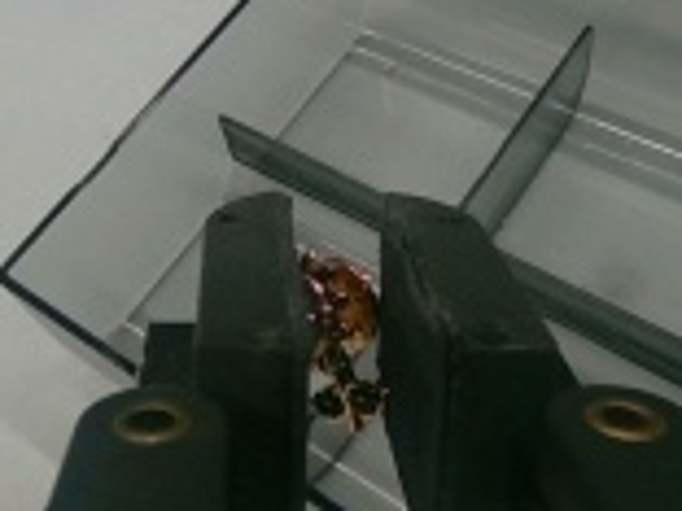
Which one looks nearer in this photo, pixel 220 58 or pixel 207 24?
pixel 220 58

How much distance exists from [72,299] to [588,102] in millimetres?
126

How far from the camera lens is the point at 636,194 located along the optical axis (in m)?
0.214

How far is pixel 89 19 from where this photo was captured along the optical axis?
0.889 ft

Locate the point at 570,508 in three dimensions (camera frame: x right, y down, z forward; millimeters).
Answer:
(15, 17, 66)

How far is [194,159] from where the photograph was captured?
210mm

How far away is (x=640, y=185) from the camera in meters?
0.215

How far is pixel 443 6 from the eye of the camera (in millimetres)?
247

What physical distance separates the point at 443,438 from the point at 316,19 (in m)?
0.168

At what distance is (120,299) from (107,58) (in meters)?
0.084

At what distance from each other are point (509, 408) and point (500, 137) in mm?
159

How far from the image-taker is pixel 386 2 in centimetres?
24.8

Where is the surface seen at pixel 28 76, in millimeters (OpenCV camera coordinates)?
(-90, -51, 264)

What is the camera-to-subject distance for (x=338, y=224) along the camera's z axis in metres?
0.218

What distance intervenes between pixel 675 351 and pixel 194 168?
0.346 feet

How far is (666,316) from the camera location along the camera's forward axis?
199 millimetres

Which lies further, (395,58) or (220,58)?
(395,58)

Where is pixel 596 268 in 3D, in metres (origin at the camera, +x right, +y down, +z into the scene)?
(0.053, 0.003, 0.206)

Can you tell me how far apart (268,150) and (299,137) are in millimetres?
27

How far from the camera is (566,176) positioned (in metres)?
0.219
